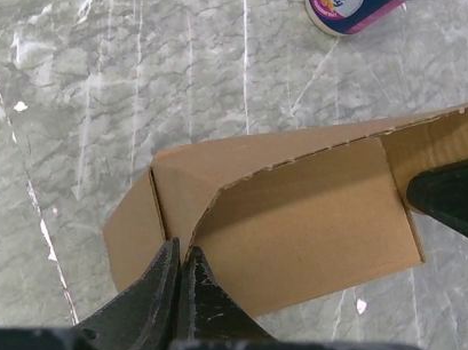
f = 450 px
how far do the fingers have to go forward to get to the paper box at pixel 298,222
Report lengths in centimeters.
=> Close to 2.3 centimeters.
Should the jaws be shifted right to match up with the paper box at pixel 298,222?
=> Yes.
